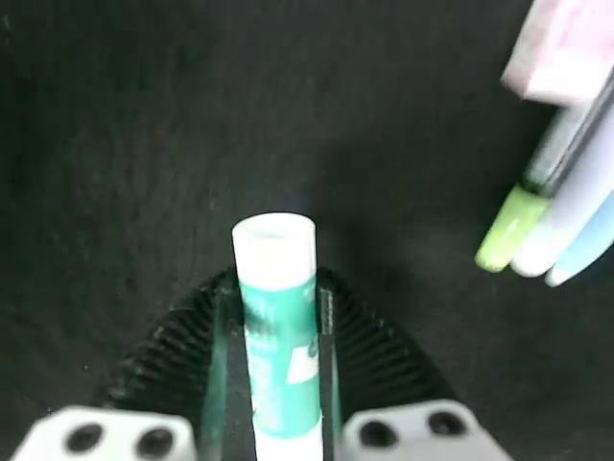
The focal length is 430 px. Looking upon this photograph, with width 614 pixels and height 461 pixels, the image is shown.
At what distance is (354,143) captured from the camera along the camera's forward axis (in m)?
0.125

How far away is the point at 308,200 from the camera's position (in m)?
0.136

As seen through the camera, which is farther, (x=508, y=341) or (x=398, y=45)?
(x=508, y=341)

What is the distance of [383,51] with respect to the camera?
111 mm

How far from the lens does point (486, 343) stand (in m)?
0.163

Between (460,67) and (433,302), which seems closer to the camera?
(460,67)

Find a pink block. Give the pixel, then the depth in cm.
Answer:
[566,48], 10.1 cm

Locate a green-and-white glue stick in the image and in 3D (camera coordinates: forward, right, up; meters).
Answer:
(277, 354), at (0.127, -0.011, -0.036)

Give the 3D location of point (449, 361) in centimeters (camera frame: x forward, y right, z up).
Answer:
(17.0, 5.2, -5.1)

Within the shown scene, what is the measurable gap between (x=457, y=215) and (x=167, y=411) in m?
0.098

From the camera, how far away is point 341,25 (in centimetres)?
10.8

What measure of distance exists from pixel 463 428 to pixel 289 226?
66mm

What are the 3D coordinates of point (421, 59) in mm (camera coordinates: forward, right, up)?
(111, 27, 44)

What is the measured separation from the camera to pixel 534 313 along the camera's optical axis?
0.153 m

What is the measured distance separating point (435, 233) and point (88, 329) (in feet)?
0.464

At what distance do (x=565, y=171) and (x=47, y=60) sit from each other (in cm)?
14.5

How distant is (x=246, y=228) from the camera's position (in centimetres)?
12.0

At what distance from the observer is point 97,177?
138 mm
